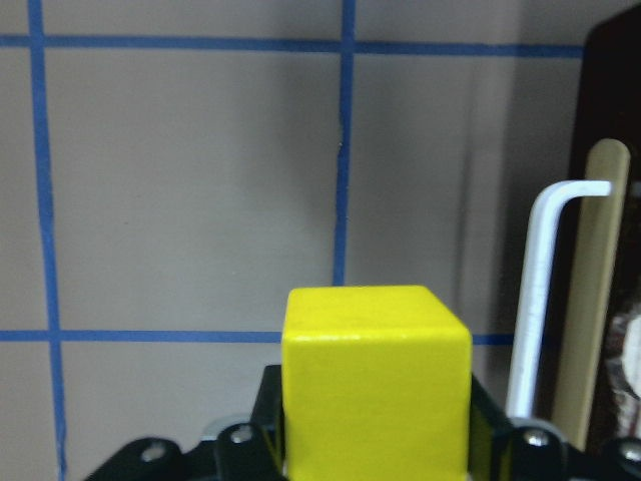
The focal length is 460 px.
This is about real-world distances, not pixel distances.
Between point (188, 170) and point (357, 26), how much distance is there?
0.172 metres

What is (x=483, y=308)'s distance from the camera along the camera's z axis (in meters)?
0.395

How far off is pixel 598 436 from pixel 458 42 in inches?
11.37

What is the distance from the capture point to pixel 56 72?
353mm

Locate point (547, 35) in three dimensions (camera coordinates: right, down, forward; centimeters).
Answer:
(17.6, -16.3, 36.5)

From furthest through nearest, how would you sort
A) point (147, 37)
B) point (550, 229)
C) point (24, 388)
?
point (24, 388) > point (147, 37) > point (550, 229)

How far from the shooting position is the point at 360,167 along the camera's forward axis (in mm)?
373

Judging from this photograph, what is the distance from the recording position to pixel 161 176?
36.8 centimetres

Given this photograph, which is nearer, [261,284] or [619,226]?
[619,226]

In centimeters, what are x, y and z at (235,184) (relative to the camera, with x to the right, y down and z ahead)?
(-7.0, -4.6, 37.2)

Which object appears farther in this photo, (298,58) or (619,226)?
(298,58)

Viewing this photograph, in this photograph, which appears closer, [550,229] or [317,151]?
[550,229]

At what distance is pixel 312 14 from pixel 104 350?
0.319m

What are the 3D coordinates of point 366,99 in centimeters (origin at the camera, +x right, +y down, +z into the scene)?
(3.4, -11.2, 36.6)

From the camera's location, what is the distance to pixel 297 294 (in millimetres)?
154

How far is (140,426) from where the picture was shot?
400 mm

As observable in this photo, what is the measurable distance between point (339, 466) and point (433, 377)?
34 millimetres

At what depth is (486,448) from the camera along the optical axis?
119 millimetres

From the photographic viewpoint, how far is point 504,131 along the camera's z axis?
1.227 feet

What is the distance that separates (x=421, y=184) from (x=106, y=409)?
32.6 cm

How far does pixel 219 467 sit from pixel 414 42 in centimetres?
34.4

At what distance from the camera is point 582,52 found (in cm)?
36.7

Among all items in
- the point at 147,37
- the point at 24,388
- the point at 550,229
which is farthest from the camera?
the point at 24,388
